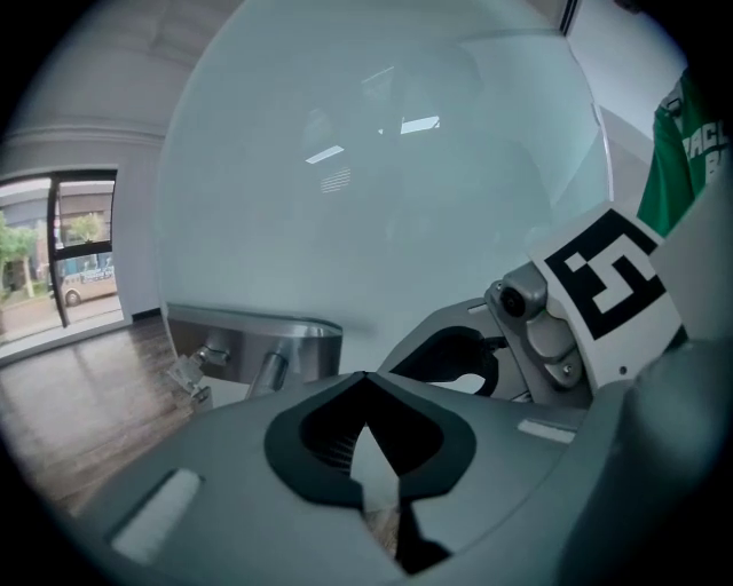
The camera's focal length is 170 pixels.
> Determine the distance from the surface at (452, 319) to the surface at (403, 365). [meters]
0.045 metres.
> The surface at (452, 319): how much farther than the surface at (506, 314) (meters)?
0.025 metres.
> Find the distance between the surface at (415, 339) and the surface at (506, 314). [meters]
0.060 metres.
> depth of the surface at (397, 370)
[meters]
0.111 metres.
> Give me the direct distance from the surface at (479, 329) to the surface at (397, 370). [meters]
0.059 metres.
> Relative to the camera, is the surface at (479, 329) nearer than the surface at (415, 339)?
Yes.
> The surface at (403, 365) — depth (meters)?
0.112 metres.
